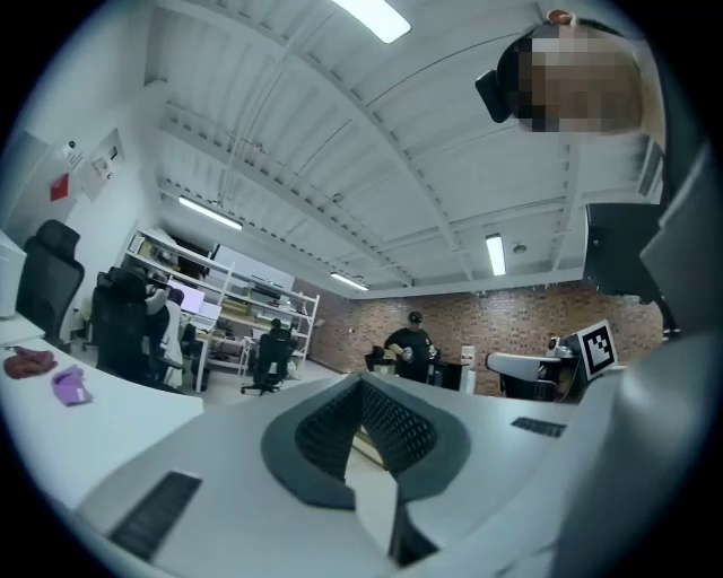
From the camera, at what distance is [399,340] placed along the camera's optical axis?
9.147ft

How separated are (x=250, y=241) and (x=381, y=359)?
15.799 feet

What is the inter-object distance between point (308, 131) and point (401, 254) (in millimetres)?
3455

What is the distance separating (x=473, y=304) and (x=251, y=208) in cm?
629.8

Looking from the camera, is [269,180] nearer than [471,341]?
Yes

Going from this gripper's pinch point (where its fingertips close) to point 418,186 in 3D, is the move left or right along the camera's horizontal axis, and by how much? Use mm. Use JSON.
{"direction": "right", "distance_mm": 747}

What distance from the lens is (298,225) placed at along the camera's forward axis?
3.910 metres

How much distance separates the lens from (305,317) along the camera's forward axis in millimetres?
4946

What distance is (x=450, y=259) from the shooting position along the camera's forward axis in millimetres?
4161

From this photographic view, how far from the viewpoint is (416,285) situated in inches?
229.81

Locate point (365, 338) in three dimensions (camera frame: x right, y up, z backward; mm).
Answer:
(49, -2117, -6458)

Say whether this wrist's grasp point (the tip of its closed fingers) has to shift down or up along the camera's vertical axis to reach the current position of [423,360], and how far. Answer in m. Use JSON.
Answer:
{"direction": "down", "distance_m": 1.193}

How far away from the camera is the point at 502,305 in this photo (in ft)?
12.276

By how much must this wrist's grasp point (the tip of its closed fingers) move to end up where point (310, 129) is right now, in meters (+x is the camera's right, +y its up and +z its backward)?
(-0.698, 2.034, -1.556)

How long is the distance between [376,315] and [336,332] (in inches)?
95.31

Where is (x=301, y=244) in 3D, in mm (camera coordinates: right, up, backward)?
(-1889, 1192, -4848)

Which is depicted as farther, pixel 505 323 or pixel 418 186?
pixel 505 323

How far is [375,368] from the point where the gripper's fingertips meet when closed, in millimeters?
3363

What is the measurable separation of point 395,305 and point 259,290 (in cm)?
455.0

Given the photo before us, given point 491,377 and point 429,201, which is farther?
point 491,377

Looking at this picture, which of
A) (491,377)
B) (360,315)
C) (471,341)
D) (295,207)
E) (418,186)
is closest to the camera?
(418,186)

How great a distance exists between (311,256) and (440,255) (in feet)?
12.913

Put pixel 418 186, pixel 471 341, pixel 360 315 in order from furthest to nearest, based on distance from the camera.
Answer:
pixel 360 315, pixel 471 341, pixel 418 186

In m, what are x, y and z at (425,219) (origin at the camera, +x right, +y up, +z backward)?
(1.162, 1.231, -3.022)

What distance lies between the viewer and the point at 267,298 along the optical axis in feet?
15.452

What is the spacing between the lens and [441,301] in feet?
16.326

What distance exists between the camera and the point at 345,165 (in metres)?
2.187
